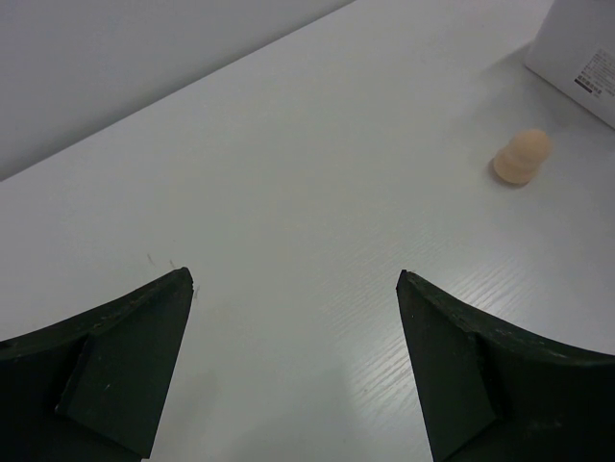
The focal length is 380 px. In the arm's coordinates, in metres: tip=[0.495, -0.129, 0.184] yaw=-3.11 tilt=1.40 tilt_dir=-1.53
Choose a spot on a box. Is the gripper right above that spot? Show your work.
Box: at (581, 53)
Spot straight below the gripper: (320, 363)
Offset right in the picture ≈ 0.273 m
Offset up in the picture ≈ 0.280 m
Picture right, in the arm's axes = (cos(yaw), sin(yaw)) = (cos(-3.11), sin(-3.11)) = (-1.000, -0.032)
Picture up, in the arm's axes = (-sin(yaw), cos(yaw)) = (0.032, -1.000)
Move = offset right × picture right + offset up × picture up = 0.273 × (-1.000, -0.032) + 0.280 × (0.032, -1.000) = (-0.264, -0.289) m
Goal = tip + move = (0.495, -0.129) + (-0.264, -0.289) = (0.231, -0.418) m
Distance to move = √((-0.264)² + (-0.289)²) = 0.391 m
Lined up (within 0.02 m)? 0.391 ≥ 0.02, so no
